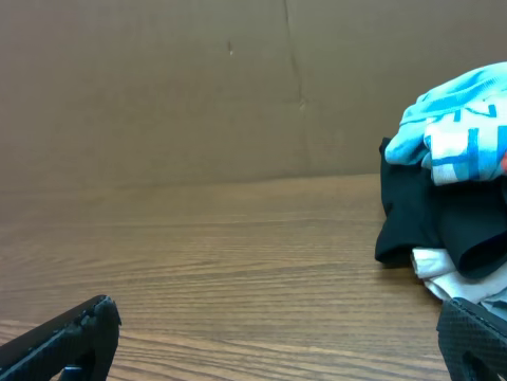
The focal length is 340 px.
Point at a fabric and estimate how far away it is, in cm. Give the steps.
Location: (486, 218)
Endpoints: (482, 276), (501, 176)
Size in pixels = sqrt((501 - 482)^2 + (276 - 176)^2) = 102 px
Real size: about 8.4 cm
Distance = focal length * real size / size in pixels = 340 * 8.4 / 102 = 28.0 cm
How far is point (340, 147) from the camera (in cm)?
61.1
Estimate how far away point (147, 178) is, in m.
0.724
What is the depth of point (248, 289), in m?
0.388
